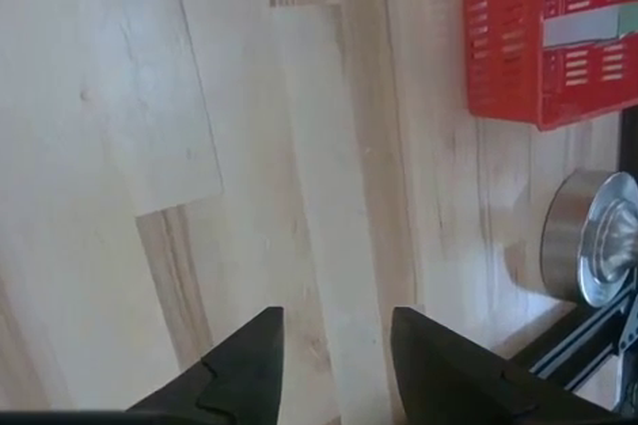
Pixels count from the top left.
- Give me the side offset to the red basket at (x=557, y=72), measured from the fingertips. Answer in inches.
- Right by 7.7 in.
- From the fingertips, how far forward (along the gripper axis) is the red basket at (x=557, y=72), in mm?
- Approximately 280 mm.
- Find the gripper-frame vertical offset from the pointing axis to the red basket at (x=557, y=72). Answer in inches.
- Up by 2.5 in.
